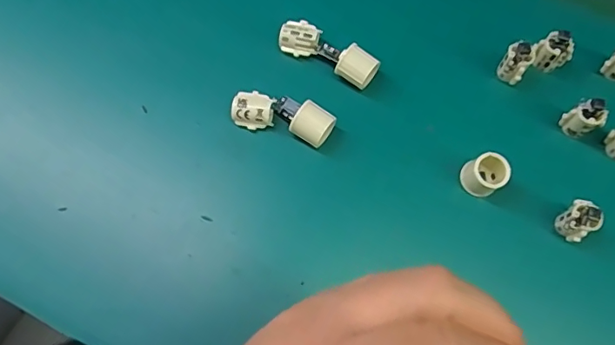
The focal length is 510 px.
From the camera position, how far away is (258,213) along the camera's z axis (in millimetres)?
281

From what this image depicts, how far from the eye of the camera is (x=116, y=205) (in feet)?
0.91

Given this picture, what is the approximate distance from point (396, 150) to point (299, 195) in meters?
0.06

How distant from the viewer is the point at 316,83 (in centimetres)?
29.8

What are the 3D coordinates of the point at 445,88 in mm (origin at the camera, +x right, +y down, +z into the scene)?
(81, -49, 300)

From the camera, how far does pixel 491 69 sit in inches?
11.96

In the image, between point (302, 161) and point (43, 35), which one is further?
point (43, 35)

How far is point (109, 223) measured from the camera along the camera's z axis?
10.85 inches

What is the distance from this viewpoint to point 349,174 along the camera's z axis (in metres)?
0.29

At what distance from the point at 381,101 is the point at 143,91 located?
0.14 m

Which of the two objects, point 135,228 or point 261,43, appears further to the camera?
point 261,43

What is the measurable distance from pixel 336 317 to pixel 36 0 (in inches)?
11.74

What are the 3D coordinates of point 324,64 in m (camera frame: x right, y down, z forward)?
(0.010, -0.063, 0.303)

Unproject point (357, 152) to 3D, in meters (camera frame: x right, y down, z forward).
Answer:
(0.028, -0.011, 0.288)

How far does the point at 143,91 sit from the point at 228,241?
104 mm

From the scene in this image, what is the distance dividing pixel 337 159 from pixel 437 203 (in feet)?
0.20

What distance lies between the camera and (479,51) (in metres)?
0.31

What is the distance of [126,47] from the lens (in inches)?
12.33

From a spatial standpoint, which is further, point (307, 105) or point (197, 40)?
point (197, 40)

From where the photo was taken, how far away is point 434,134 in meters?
0.29
